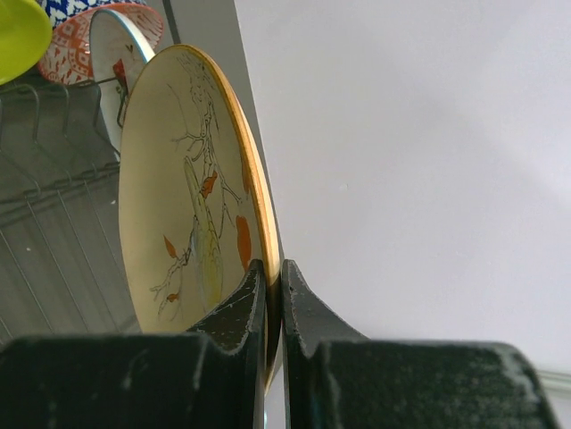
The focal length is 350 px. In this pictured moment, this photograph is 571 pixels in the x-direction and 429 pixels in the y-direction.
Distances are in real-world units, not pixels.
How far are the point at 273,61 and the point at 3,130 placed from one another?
1.616ft

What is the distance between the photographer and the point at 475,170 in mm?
619

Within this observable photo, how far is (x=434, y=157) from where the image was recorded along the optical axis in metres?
0.638

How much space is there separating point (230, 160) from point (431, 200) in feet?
1.920

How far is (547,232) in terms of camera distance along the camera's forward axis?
0.614m

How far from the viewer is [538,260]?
63.7 cm

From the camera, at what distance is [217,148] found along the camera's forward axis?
183 mm

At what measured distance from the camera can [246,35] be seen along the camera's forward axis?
0.684 meters

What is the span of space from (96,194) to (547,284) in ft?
2.509

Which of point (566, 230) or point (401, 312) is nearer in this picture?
point (566, 230)

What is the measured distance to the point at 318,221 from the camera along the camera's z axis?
30.91 inches

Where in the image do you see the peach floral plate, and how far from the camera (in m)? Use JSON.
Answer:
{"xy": [183, 196], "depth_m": 0.227}

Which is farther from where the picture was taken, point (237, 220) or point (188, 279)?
point (188, 279)

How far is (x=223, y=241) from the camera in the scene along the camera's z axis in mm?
190

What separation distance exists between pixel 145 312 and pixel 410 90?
56.0 centimetres

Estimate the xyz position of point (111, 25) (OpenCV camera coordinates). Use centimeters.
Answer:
(-14.0, -15.4, 27.8)

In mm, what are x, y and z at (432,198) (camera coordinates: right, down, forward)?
(282, -36, 668)

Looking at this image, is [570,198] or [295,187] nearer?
[570,198]
